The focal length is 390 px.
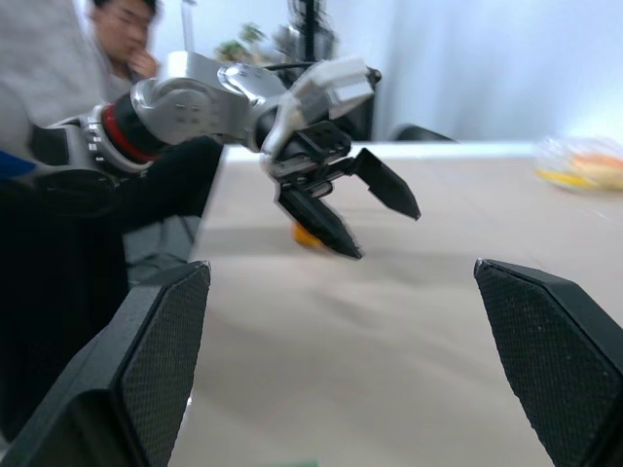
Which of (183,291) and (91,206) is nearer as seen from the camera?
(183,291)

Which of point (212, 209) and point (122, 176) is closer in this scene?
point (122, 176)

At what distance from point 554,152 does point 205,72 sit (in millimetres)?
589

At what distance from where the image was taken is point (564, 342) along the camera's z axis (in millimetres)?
68

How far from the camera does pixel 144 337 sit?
0.07 meters

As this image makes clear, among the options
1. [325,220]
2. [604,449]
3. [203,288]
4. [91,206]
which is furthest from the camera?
[91,206]

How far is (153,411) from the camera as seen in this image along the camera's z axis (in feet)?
0.21

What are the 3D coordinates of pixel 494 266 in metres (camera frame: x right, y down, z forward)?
(0.046, 0.008, 0.093)

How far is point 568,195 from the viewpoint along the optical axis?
575mm

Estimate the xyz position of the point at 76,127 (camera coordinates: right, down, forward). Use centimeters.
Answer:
(-20.7, -9.5, 34.8)

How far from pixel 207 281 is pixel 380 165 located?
244 mm

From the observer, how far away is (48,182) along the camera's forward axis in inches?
13.03

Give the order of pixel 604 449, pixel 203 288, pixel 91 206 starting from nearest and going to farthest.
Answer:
pixel 604 449 → pixel 203 288 → pixel 91 206

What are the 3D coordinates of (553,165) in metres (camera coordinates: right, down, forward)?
(0.396, -0.107, 0.611)

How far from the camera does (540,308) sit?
2.95 inches

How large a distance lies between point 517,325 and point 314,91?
8.20 inches

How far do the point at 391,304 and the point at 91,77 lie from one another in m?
0.55

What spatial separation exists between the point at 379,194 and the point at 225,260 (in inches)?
7.08

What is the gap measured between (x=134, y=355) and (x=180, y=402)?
0.074 feet

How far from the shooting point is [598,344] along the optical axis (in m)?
0.06

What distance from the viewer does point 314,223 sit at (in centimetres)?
26.4

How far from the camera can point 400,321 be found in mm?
323

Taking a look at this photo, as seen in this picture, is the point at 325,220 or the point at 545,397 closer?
the point at 545,397
